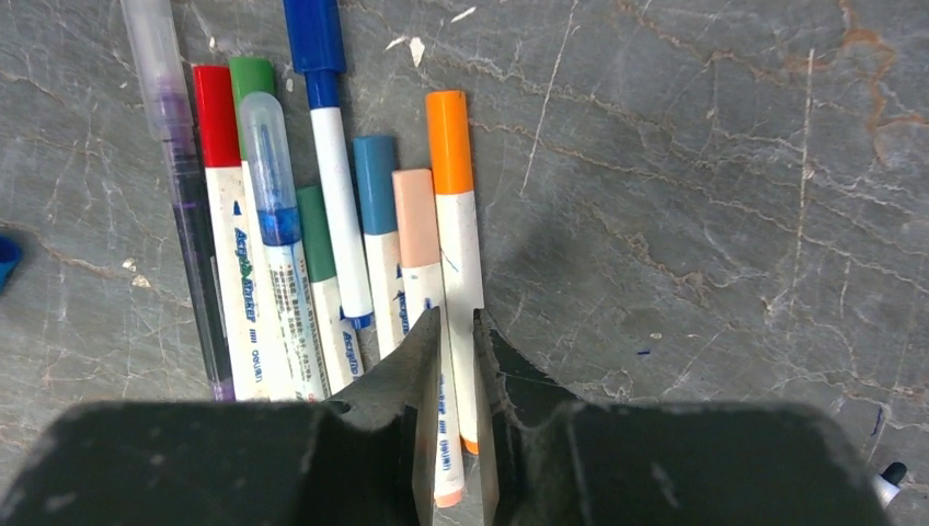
What is the distance that the fingertips are from the dark blue cap at (308, 44)? Reply in plain English.
Measured at the fingertips, my distance to the dark blue cap at (308, 44) is 92 millimetres.
How far laterally do the gripper fingers have to travel to be aligned with the blue cylindrical cap at (376, 158)? Reply in plain English.
In the left-right direction, the blue cylindrical cap at (376, 158) is displaced from the claw by 25 millimetres left.
